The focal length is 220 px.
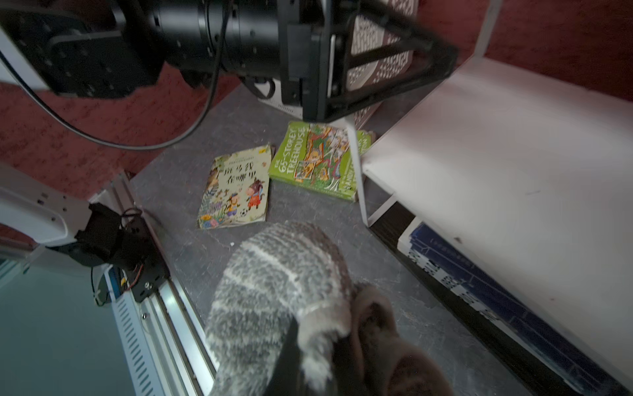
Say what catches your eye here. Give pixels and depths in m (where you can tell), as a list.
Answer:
- dark blue book [479,274]
- picture book [236,188]: 0.501 m
- green book [315,161]: 0.449 m
- bookshelf [496,154]: 0.206 m

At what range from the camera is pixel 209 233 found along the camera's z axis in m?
0.467

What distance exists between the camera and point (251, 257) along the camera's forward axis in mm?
91

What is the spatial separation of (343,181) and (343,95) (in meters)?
0.276

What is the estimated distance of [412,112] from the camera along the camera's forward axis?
0.255 metres

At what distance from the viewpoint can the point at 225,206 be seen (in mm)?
486

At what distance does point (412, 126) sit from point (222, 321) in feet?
0.806

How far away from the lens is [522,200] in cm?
18.2

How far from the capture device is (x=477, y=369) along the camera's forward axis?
268 mm

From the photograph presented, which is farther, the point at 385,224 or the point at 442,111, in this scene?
the point at 385,224

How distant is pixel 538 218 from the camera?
173mm

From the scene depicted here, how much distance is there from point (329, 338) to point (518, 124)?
26.5 cm

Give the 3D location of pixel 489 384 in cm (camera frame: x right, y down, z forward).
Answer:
(20.7, 20.8, 25.9)

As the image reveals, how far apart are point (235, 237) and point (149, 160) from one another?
47.4cm

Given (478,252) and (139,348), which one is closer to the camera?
(478,252)

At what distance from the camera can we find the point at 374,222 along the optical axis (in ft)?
1.232

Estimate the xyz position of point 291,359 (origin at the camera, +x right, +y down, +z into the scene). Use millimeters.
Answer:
(-6, 46, 66)

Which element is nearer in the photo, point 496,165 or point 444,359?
point 496,165
